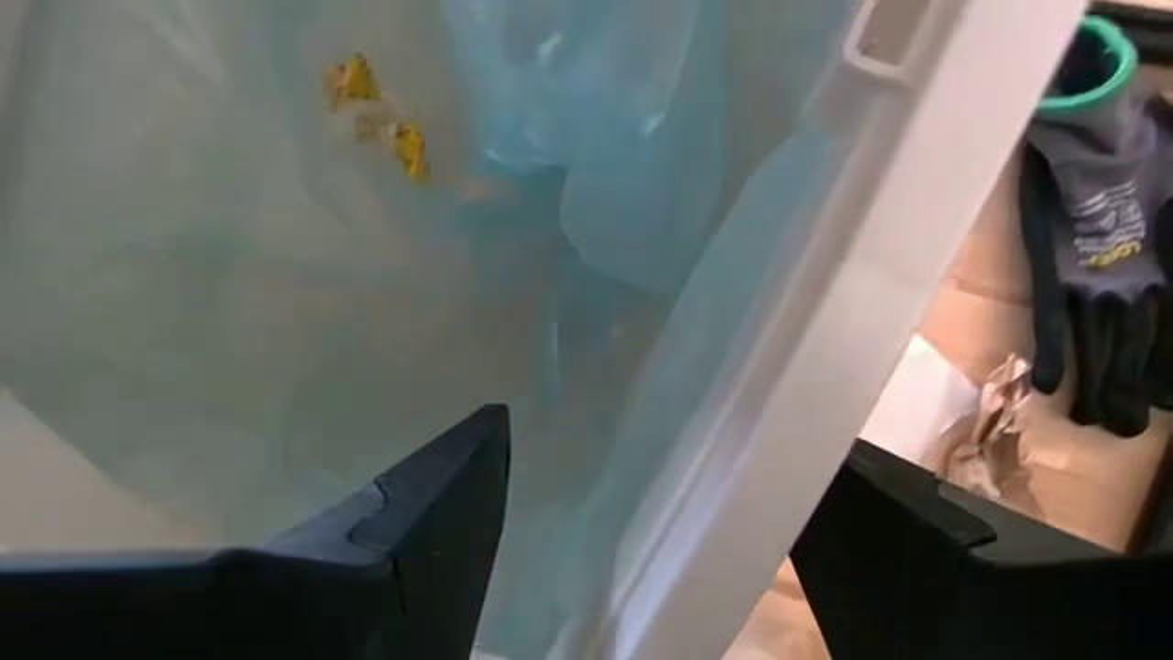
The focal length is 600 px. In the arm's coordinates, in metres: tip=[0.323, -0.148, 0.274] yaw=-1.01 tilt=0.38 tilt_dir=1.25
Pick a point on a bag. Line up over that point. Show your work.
Bag: at (275, 220)
Where the gripper would land: (708, 332)
Error right in the picture ≈ -0.152 m
Error up in the picture ≈ 0.052 m
Picture right, in the arm's axes = (cos(yaw), sin(yaw)) = (cos(-1.01), sin(-1.01)) = (0.532, -0.847)
Picture up, in the arm's axes = (-sin(yaw), cos(yaw)) = (0.847, 0.532)
Move = error right × picture right + error up × picture up = -0.152 × (0.532, -0.847) + 0.052 × (0.847, 0.532) = (-0.037, 0.156) m
Target = tip + move = (0.323, -0.148) + (-0.037, 0.156) = (0.286, 0.008) m
Length of the move = √((-0.037)² + 0.156²) = 0.160 m
Lined up to begin with (within 0.02 m)? 0.160 ≥ 0.02, so no
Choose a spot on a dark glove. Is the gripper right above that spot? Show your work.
Dark glove: at (1100, 202)
Where the gripper would land: (708, 332)
Error right in the picture ≈ 0.208 m
Error up in the picture ≈ 0.074 m
Picture right, in the arm's axes = (cos(yaw), sin(yaw)) = (cos(-1.01), sin(-1.01)) = (0.532, -0.847)
Picture up, in the arm's axes = (-sin(yaw), cos(yaw)) = (0.847, 0.532)
Move = error right × picture right + error up × picture up = 0.208 × (0.532, -0.847) + 0.074 × (0.847, 0.532) = (0.173, -0.137) m
Target = tip + move = (0.323, -0.148) + (0.173, -0.137) = (0.496, -0.285) m
Length of the move = √(0.173² + (-0.137)²) = 0.221 m
Lined up (within 0.02 m)? 0.221 ≥ 0.02, so no
